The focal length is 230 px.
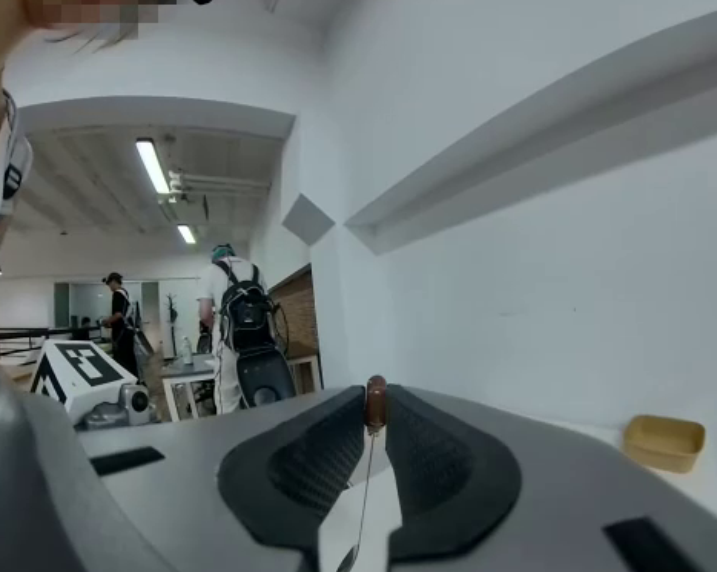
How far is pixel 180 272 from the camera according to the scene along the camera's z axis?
5186 mm

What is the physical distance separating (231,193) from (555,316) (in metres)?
4.124

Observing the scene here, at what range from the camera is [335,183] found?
106.3cm

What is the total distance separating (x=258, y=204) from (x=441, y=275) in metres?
4.342

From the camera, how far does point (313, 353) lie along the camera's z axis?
206.0 cm

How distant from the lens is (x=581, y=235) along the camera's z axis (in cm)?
38.9

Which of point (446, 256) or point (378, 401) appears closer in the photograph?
point (378, 401)

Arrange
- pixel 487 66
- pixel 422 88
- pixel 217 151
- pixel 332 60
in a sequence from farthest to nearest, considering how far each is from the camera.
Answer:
pixel 217 151
pixel 332 60
pixel 422 88
pixel 487 66

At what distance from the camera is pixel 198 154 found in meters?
2.520

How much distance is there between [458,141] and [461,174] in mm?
182

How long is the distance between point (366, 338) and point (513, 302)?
25.51 inches

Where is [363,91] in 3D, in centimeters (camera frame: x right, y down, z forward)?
(0.7, -88.4, 84.9)

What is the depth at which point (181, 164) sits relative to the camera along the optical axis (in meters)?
2.602

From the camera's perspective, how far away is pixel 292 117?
112.8 centimetres

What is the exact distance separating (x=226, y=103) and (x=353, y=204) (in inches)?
36.74

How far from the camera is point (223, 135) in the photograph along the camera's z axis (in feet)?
7.606

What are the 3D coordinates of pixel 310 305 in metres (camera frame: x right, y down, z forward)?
(-0.451, 0.190, 2.173)

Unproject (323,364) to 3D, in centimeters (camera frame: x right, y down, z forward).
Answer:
(-20.1, 44.1, 127.3)

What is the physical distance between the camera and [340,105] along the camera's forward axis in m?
1.047

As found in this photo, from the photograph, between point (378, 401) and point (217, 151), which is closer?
point (378, 401)

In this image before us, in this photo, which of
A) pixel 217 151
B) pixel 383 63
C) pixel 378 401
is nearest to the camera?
pixel 378 401

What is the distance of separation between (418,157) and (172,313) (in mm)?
6664

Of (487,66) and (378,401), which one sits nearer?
(378,401)
